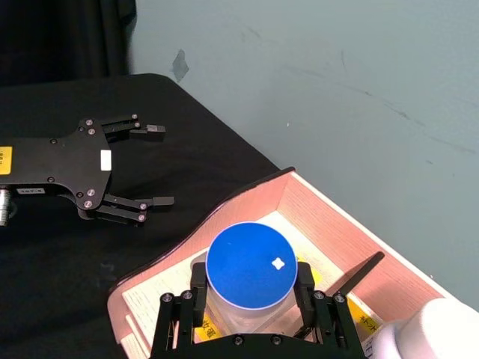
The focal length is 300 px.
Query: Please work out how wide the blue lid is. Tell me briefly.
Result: I'd put it at 4 cm.
